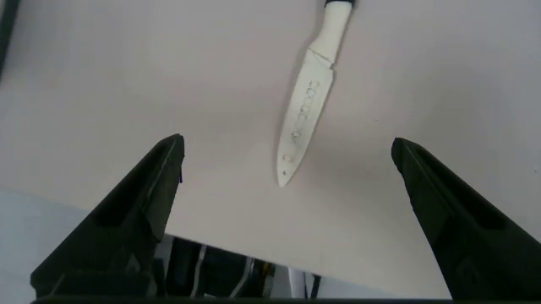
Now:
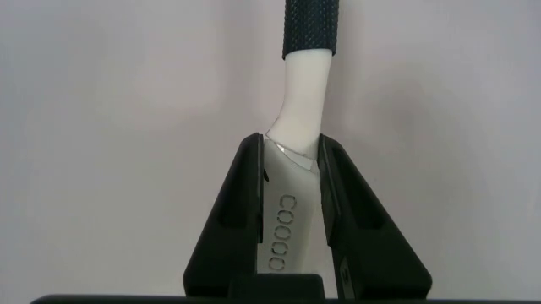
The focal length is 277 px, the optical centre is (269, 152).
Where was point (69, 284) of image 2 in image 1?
[156, 132]
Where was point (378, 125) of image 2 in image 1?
[374, 12]
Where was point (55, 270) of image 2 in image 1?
[146, 123]
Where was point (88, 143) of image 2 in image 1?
[159, 38]
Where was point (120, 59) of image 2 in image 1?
out of view
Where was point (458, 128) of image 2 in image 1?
[442, 12]
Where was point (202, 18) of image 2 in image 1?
out of view
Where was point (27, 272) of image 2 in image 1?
[129, 124]
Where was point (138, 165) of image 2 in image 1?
[195, 51]
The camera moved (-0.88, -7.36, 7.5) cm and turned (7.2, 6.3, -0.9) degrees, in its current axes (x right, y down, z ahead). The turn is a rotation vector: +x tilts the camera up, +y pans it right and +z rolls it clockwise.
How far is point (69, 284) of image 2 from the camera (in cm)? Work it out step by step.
In image 1: (156, 132)
Lens distortion: small
Corrected for the turn = (156, 132) rotated by (-7.2, -6.3, 0.9) degrees = (119, 165)
Disparity in y = 165 - 284 = -119 px
Pixels from centre = 165 - 152 = 13 px
Depth = (focal length * move down - pixels from centre * move ahead) / disparity = (277 * (-7.36) - 13 * 7.5) / (-119) = (-2038.72 - 97.5) / (-119) = -2136.22 / (-119) = 18.0 cm
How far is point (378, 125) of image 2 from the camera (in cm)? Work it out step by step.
In image 1: (374, 12)
Lens distortion: small
Corrected for the turn = (374, 12) rotated by (-7.2, -6.3, 0.9) degrees = (338, 58)
Disparity in y = 58 - 125 = -67 px
Pixels from centre = 58 - 152 = -94 px
Depth = (focal length * move down - pixels from centre * move ahead) / disparity = (277 * (-7.36) - (-94) * 7.5) / (-67) = (-2038.72 - (-705)) / (-67) = -1333.72 / (-67) = 19.9 cm
